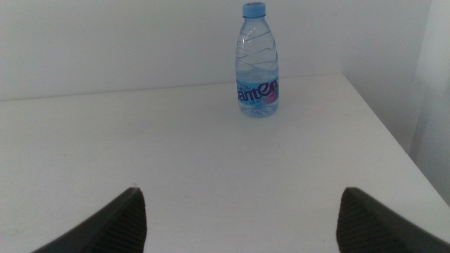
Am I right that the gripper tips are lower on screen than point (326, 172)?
Yes.
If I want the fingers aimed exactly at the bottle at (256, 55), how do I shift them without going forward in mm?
37 mm to the right / 9 mm up.
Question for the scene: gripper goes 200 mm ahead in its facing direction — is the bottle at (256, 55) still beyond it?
Yes.
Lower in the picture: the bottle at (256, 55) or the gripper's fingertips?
The gripper's fingertips.
